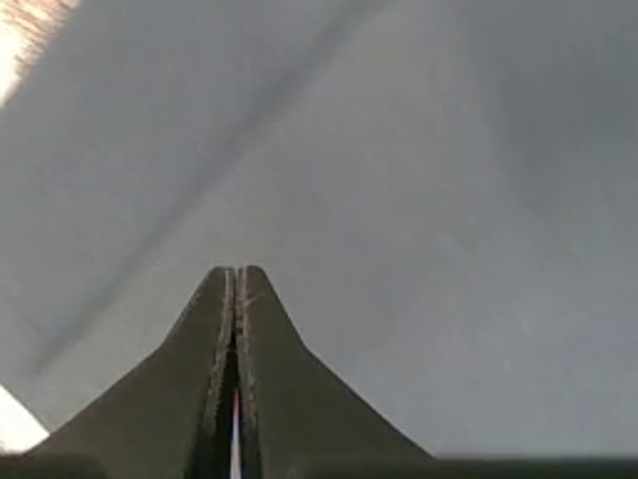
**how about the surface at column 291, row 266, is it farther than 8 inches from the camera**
yes

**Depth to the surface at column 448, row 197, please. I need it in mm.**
245 millimetres.

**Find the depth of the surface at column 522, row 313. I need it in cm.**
Somewhere near 24.9 centimetres.

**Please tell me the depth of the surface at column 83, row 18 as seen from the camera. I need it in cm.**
Somewhere near 25.7 centimetres.

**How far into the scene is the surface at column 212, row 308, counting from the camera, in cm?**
Maybe 12.4 centimetres.

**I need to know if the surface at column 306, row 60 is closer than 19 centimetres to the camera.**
no

